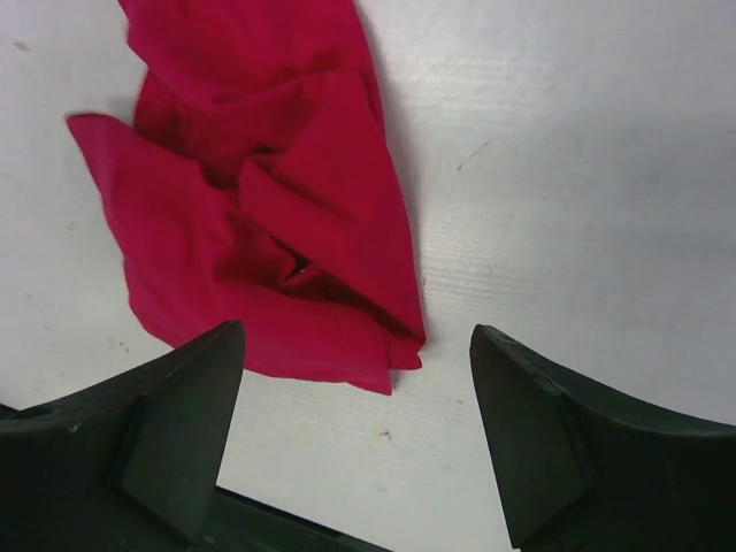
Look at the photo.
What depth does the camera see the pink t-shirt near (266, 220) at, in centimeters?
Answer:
About 23.8 cm.
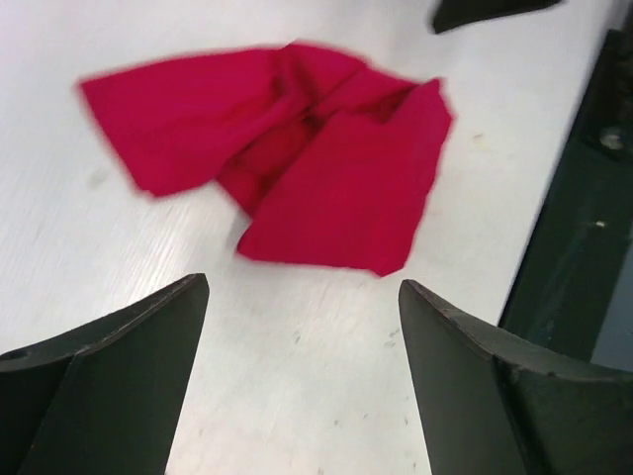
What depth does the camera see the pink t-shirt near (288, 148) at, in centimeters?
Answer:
About 35.7 cm.
